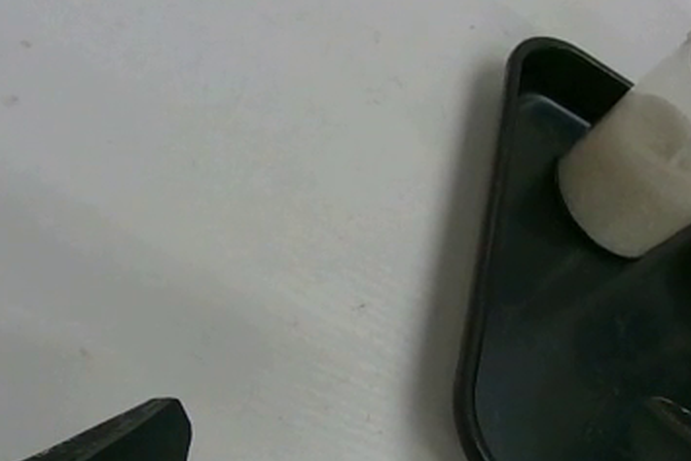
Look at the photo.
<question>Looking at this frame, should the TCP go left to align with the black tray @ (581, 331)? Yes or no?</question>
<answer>no</answer>
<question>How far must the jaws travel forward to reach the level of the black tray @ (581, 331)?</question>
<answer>12.4 centimetres</answer>
